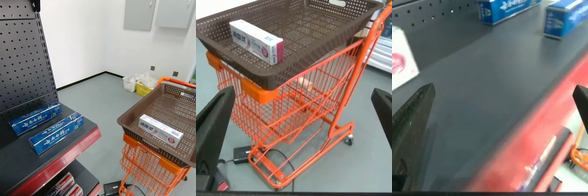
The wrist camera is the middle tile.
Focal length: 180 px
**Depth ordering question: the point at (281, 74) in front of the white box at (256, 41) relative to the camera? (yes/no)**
Yes.

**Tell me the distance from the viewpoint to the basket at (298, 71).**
About 39.8 cm.

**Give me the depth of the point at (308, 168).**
About 108.6 cm.

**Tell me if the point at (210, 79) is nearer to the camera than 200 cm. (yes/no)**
Yes.

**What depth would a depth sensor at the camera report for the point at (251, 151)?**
About 101.3 cm.

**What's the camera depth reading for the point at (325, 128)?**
About 126.6 cm.

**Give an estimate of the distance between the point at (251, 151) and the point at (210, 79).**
About 102.2 cm.

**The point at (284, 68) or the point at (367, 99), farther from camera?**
The point at (367, 99).

